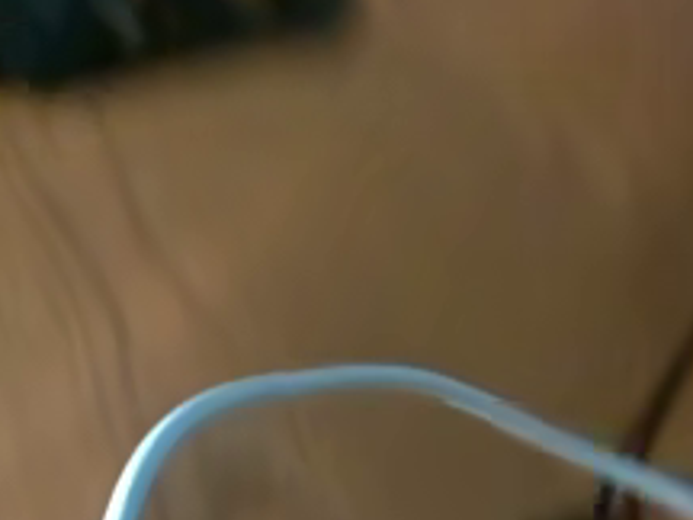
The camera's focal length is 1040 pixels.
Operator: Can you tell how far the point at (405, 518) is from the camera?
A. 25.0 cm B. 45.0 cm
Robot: B
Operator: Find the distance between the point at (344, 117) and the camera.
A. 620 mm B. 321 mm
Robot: A
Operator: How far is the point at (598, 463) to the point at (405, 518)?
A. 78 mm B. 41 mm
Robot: A
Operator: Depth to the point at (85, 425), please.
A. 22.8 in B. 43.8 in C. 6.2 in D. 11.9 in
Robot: A
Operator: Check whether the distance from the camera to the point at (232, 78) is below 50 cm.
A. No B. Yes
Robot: A
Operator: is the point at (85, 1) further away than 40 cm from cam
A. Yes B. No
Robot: B
